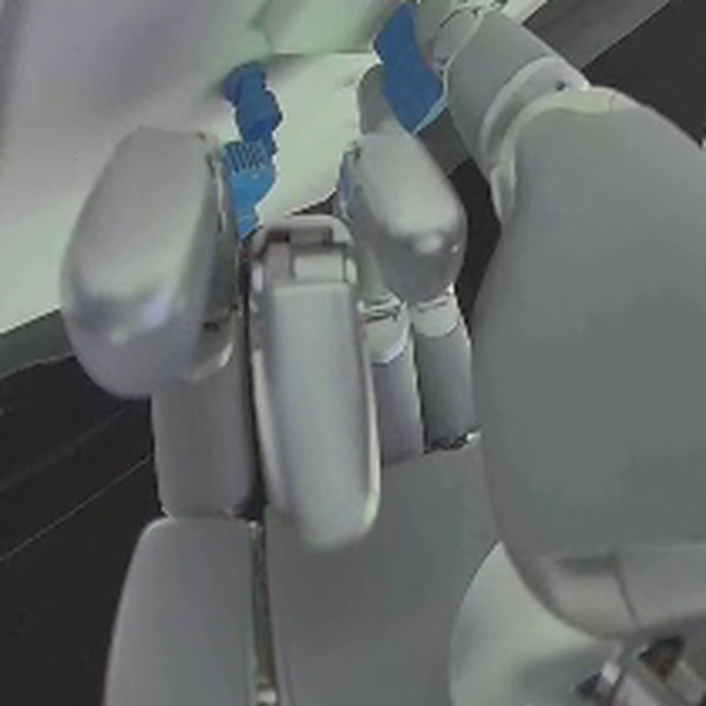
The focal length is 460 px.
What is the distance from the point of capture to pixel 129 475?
765mm

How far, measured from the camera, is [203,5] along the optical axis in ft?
0.293

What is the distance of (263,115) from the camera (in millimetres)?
125

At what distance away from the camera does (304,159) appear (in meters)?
0.231

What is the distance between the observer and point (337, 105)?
19.0 cm

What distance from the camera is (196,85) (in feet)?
0.390

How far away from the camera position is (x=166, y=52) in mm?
97

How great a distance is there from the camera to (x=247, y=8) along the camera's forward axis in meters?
0.099
